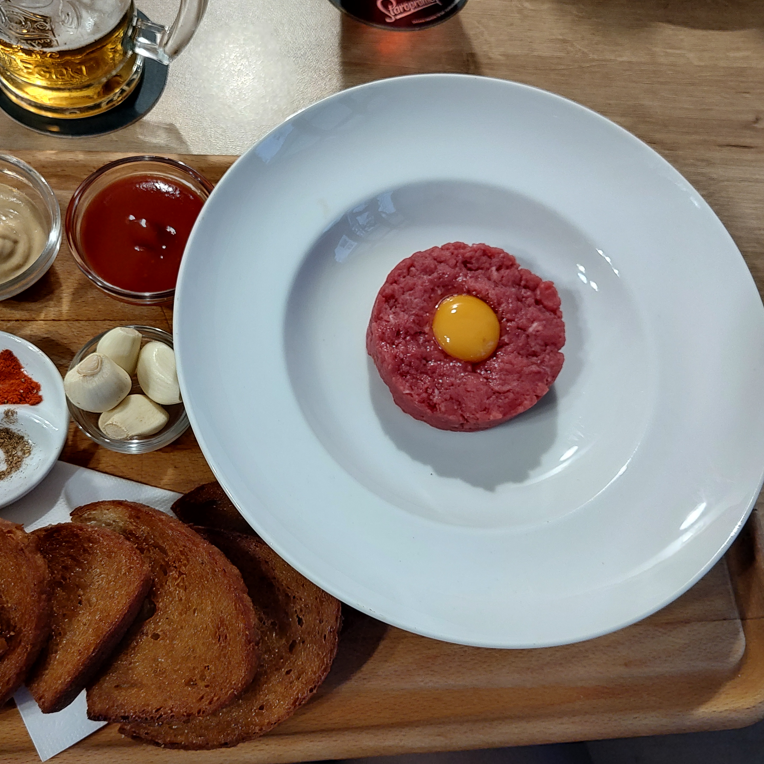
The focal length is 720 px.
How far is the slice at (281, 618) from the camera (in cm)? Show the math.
Edges: (258, 537), (182, 749)
Actual span ≈ 9.7 cm
Apparent span = √((258 − 182)² + (749 − 537)²) = 225 px
Distance from the camera = focal length × actual span / apparent span = 720 × 9.7 / 225 = 31.0 cm
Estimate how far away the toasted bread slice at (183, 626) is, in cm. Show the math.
Edges: (141, 503), (141, 722)
Actual span ≈ 9.4 cm
Apparent span = 722 − 503 = 219 px
Distance from the camera = focal length × actual span / apparent span = 720 × 9.4 / 219 = 30.9 cm
